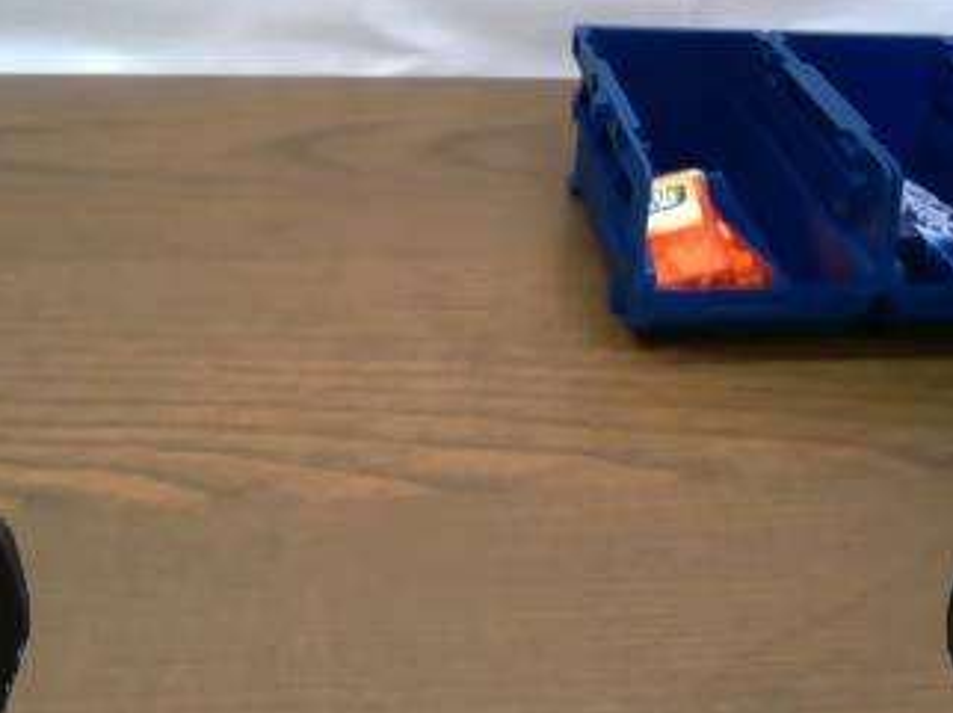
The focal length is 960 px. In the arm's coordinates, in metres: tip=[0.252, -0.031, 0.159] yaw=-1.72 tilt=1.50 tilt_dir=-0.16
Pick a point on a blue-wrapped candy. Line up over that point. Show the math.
Blue-wrapped candy: at (936, 232)
Spot straight below the gripper: below the picture
Gap right in the picture ≈ 0.193 m
Gap up in the picture ≈ 0.304 m
Picture right, in the arm's axes = (cos(yaw), sin(yaw)) = (cos(-1.72), sin(-1.72)) = (-0.149, -0.989)
Picture up, in the arm's axes = (-sin(yaw), cos(yaw)) = (0.989, -0.149)
Move = gap right * picture right + gap up * picture up = 0.193 * (-0.149, -0.989) + 0.304 * (0.989, -0.149) = (0.272, -0.236) m
Goal = tip + move = (0.252, -0.031) + (0.272, -0.236) = (0.524, -0.267) m
Length of the move = sqrt(0.272^2 + (-0.236)^2) = 0.360 m
Lined up before the move (within 0.02 m)? 0.360 >= 0.02, so no
